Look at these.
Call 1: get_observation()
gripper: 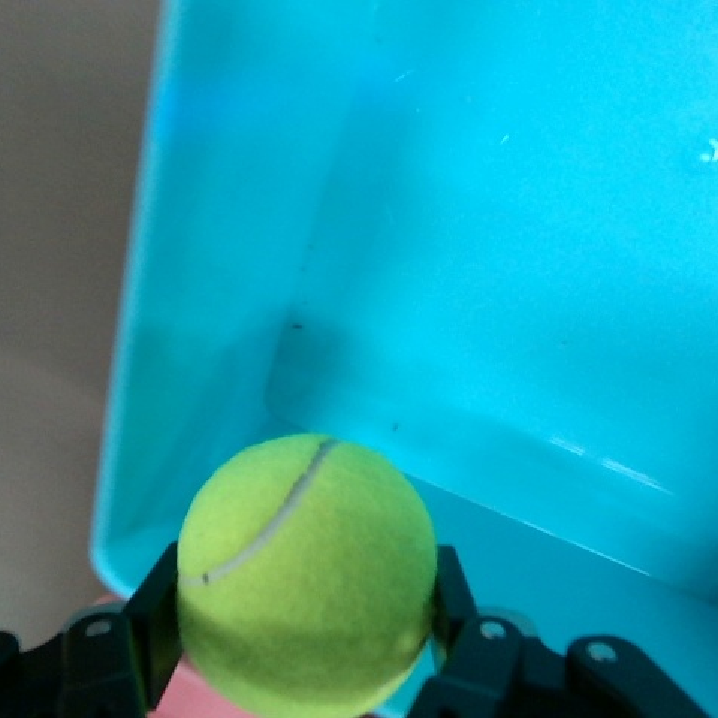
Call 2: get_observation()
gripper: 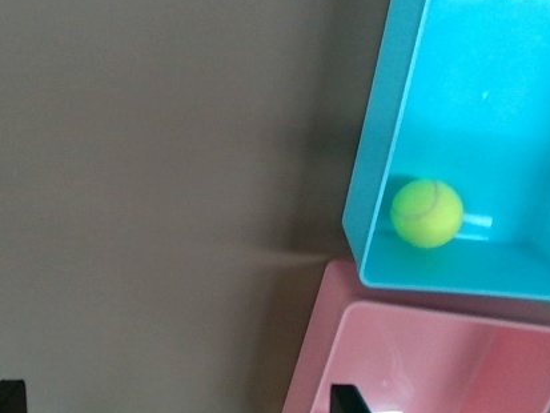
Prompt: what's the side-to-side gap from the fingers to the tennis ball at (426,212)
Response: 8.0 inches to the right

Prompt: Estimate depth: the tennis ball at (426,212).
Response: around 18.2 inches

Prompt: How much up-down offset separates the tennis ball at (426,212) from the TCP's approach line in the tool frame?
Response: 0.8 inches up

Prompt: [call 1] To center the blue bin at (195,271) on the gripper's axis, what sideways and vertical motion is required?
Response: 1.3 inches to the left, 3.3 inches up

